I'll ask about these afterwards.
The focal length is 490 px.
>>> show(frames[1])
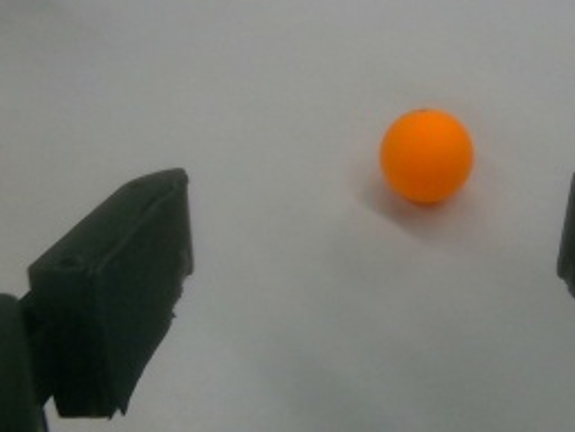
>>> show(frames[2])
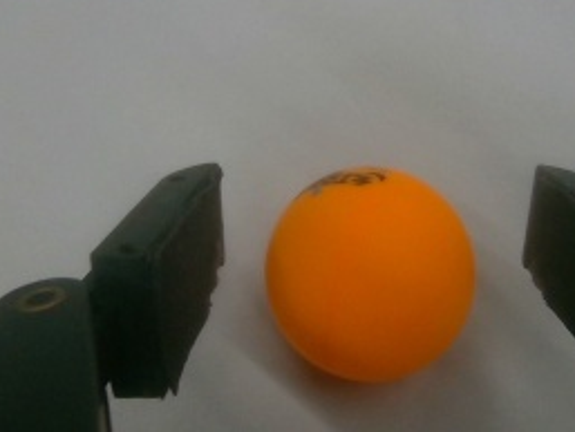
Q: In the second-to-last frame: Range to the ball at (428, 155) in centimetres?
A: It's roughly 19.9 centimeters from the lens.
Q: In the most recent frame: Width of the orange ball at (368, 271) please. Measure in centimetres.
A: About 3.9 centimeters across.
